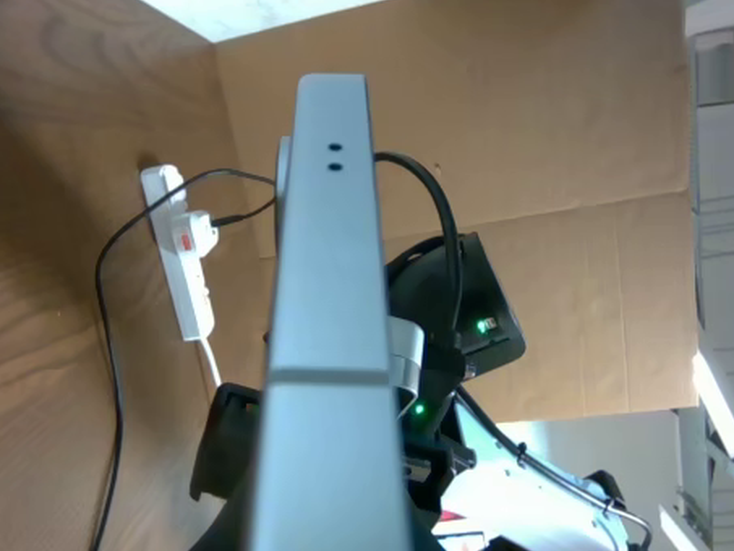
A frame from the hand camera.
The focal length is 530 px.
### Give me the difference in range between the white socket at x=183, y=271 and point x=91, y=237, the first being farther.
Roughly 137 millimeters.

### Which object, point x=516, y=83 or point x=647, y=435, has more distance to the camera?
It's point x=647, y=435.

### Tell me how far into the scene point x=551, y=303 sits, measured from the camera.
Roughly 1027 millimeters from the viewpoint.

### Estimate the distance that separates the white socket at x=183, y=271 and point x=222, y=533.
I get 560 millimeters.

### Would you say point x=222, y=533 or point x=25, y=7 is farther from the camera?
That would be point x=25, y=7.

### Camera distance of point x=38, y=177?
It's roughly 384 millimeters from the lens.

